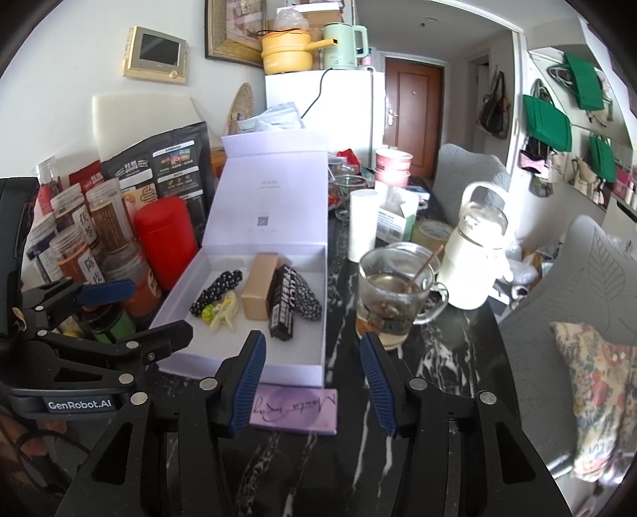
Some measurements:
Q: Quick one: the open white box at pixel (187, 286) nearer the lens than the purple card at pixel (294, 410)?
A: no
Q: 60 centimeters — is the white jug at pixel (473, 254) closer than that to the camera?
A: yes
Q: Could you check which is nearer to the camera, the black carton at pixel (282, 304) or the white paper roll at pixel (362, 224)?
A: The black carton is the nearer one.
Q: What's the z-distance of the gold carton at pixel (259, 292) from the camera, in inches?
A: About 12.7 inches.
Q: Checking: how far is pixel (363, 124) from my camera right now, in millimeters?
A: Approximately 881 millimeters.
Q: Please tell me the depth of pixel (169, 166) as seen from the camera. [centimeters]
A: 37.9 centimeters from the camera.
